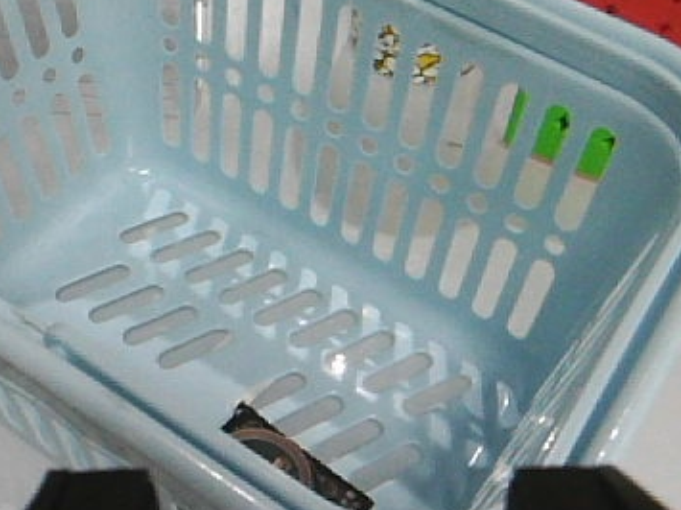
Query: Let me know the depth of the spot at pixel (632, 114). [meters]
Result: 0.347
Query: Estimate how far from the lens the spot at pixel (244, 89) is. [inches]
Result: 17.7
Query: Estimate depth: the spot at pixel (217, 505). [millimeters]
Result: 225
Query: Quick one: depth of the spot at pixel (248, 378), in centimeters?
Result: 44.8
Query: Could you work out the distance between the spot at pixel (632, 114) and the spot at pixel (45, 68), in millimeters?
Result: 259
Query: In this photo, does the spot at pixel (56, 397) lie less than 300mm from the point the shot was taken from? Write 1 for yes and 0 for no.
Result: 1
